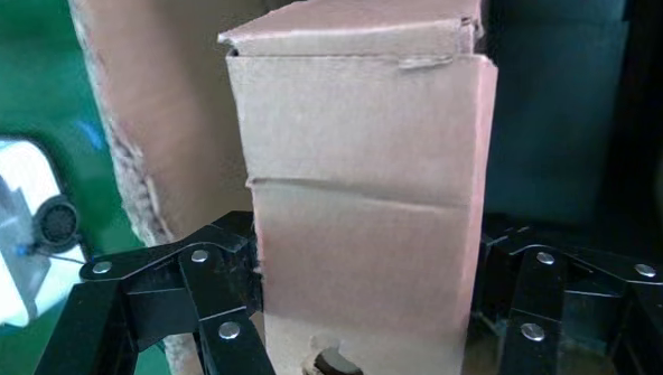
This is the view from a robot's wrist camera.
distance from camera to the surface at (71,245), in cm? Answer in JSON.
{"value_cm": 165.8}
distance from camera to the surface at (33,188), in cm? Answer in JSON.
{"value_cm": 154.4}
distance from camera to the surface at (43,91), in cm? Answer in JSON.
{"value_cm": 155.4}
